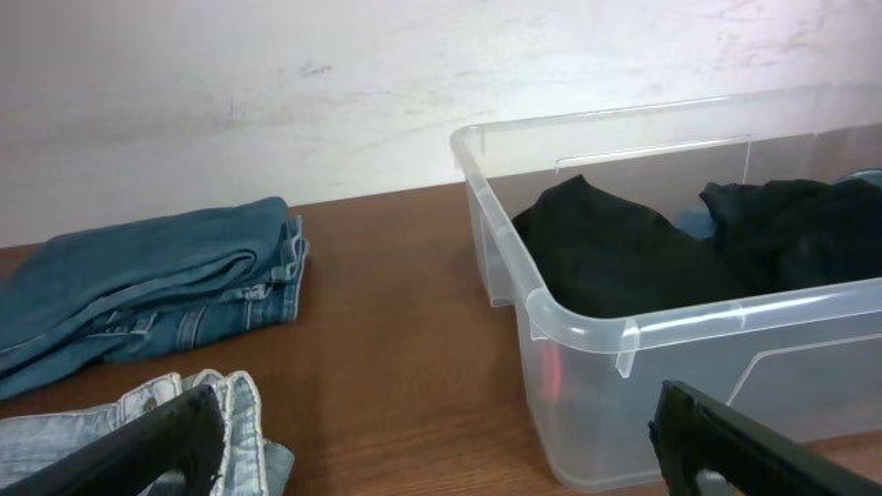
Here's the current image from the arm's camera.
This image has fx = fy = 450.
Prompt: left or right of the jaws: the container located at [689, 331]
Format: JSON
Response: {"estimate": "right"}

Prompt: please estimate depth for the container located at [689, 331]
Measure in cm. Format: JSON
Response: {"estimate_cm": 16.7}

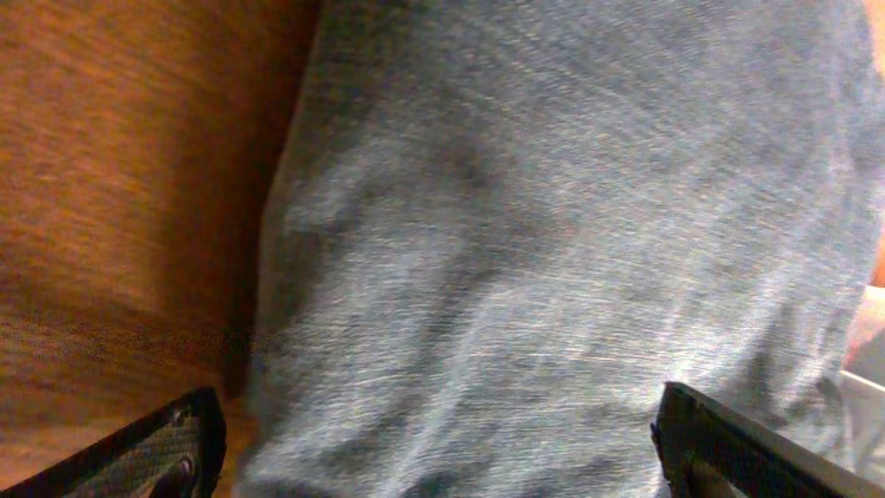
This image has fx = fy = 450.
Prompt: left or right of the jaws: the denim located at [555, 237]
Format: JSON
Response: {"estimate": "right"}

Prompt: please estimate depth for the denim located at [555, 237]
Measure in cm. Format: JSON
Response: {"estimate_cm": 10.9}

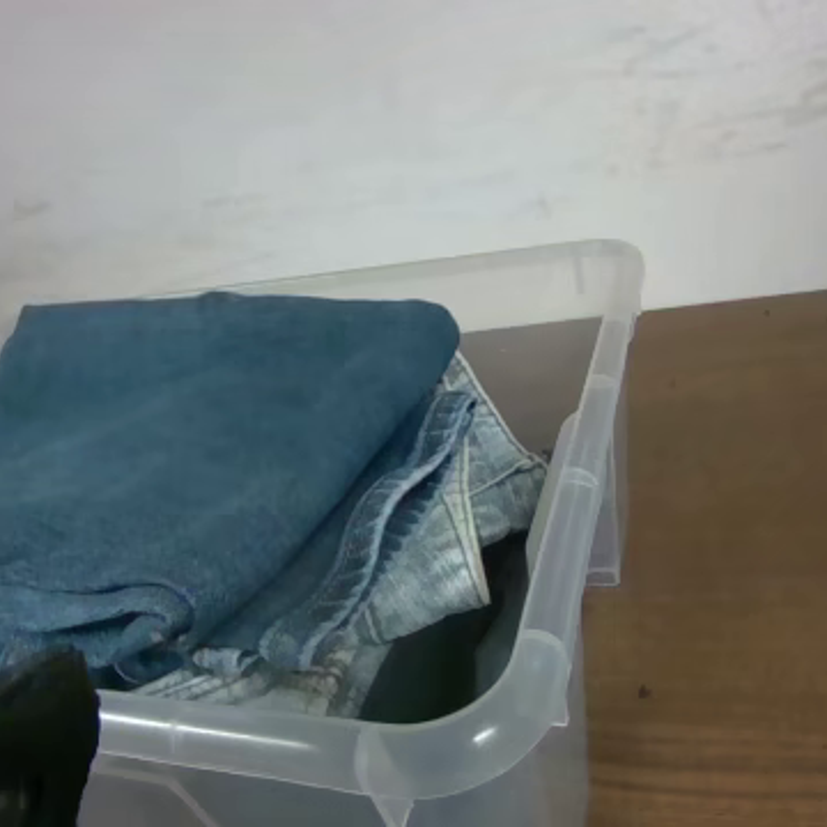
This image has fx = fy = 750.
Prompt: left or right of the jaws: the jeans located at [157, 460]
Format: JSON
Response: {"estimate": "left"}

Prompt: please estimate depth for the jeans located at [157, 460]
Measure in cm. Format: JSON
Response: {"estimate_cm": 28.1}

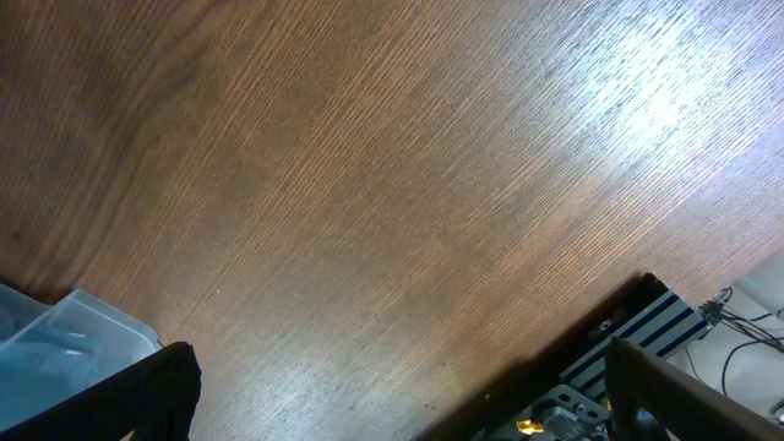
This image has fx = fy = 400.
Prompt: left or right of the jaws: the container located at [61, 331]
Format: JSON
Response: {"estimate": "left"}

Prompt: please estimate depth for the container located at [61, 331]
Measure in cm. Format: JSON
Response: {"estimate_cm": 27.7}

